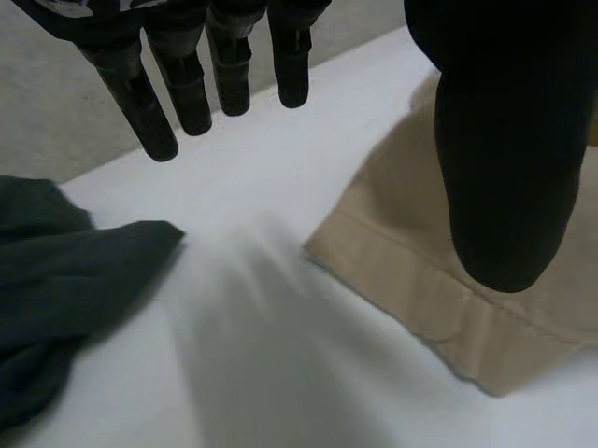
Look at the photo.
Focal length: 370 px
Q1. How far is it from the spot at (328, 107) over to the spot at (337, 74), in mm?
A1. About 171 millimeters apart.

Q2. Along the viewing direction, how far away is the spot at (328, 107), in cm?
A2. 46.7 centimeters from the camera.

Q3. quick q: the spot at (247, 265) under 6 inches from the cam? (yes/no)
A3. no

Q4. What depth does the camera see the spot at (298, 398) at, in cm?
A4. The camera is 15.9 centimeters from the spot at (298, 398).

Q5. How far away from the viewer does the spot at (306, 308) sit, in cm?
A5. Somewhere near 20.0 centimeters.

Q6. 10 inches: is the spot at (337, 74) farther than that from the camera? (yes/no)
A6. yes

